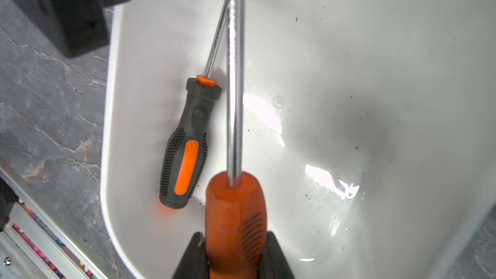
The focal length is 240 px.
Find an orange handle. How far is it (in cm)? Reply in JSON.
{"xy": [236, 219], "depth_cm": 7.3}
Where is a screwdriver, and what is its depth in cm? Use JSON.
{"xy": [185, 157], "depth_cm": 16.4}
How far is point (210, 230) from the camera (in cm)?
7.6
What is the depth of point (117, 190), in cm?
15.5
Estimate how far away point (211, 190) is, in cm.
7.7
